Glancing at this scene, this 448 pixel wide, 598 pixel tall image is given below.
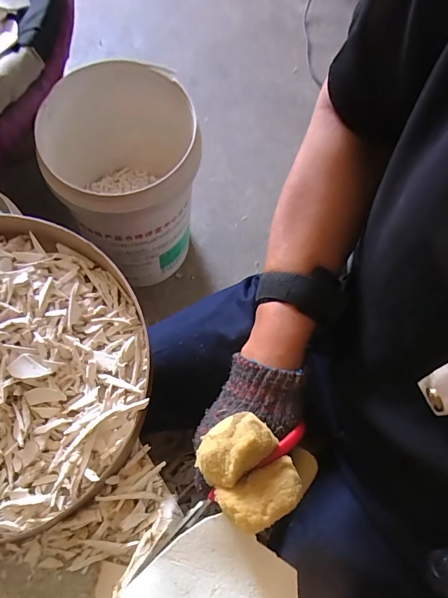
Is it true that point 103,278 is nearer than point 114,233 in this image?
Yes

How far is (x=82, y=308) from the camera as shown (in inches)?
15.24

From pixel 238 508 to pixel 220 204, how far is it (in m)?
0.968

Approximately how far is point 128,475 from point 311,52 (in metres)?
1.286

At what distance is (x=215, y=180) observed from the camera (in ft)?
3.820

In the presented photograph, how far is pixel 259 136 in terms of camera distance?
48.08 inches

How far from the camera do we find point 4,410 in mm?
321

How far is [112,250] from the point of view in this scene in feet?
2.815

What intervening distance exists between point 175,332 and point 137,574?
0.259 meters

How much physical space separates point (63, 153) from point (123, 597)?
0.844 meters

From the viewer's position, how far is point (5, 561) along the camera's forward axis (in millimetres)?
284

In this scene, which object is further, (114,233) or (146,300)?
(146,300)

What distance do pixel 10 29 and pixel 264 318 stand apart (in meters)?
0.749

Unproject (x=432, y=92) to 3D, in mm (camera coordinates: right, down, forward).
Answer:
(102, -96, 243)

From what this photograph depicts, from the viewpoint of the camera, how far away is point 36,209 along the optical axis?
106.9cm

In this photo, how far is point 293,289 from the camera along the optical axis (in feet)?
1.020

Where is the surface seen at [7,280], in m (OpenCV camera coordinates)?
(-0.210, -0.014, 0.373)

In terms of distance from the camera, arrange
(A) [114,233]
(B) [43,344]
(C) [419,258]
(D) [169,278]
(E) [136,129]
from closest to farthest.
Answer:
(C) [419,258] → (B) [43,344] → (A) [114,233] → (E) [136,129] → (D) [169,278]

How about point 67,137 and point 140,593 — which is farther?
point 67,137

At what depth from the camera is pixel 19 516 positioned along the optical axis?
287mm

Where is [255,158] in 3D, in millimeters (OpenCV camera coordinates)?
(71, -351, 1211)

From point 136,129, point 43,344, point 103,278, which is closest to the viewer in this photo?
point 43,344

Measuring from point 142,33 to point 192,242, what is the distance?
63.3 centimetres
